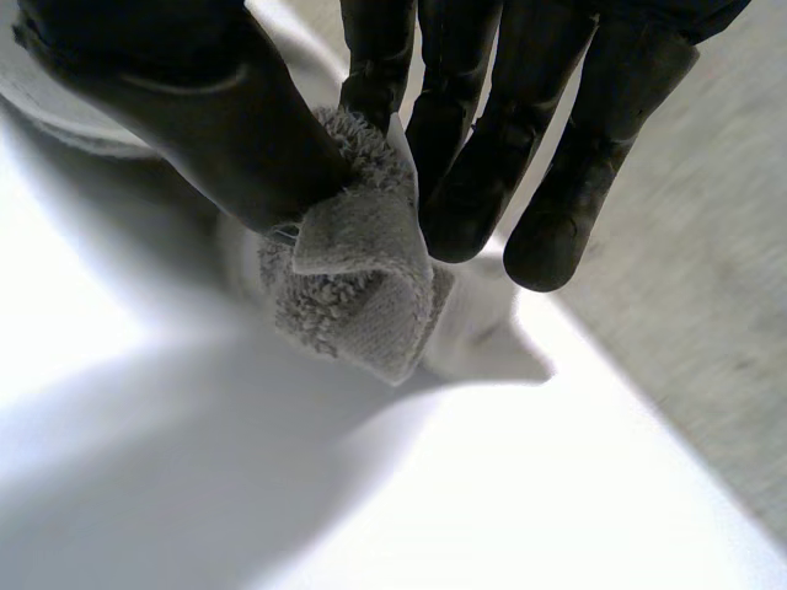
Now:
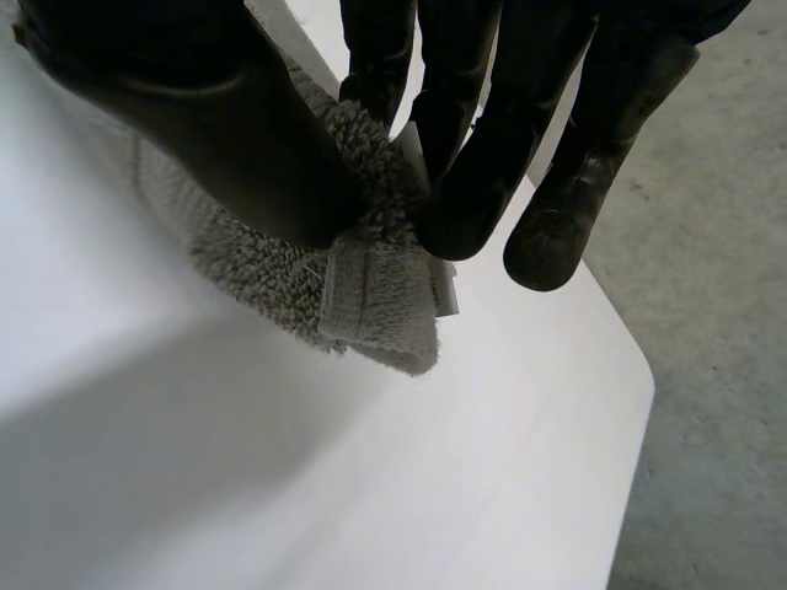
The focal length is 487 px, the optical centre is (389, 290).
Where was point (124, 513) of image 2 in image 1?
out of view
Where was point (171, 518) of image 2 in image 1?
out of view
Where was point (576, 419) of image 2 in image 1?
out of view
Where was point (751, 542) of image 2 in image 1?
out of view
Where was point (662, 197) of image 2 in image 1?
[781, 374]
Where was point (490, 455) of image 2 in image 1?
out of view
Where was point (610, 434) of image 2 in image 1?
out of view
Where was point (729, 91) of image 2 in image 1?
out of view
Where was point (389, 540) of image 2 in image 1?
out of view
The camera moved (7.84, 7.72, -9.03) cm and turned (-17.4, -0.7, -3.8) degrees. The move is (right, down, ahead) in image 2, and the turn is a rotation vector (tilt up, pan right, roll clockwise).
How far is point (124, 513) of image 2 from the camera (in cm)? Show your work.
In image 1: out of view, so can't triangulate
Depth by eye: about 21.3 cm
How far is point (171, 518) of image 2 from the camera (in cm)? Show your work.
In image 1: out of view, so can't triangulate
Depth by eye: about 22.4 cm
